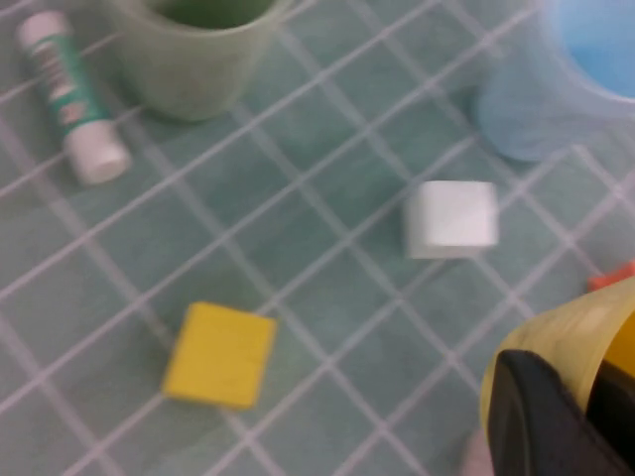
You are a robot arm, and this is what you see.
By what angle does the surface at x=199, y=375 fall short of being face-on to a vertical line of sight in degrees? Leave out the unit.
1

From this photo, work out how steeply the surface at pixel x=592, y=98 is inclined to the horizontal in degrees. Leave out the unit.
79

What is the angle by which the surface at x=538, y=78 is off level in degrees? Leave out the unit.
78

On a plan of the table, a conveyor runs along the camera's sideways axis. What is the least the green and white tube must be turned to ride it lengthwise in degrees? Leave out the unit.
64

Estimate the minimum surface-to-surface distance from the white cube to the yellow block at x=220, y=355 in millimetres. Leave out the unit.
85

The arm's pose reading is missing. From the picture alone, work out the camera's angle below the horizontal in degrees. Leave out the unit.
67

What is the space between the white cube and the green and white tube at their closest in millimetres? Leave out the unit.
136

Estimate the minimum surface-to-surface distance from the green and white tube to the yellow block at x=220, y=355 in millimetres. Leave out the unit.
80

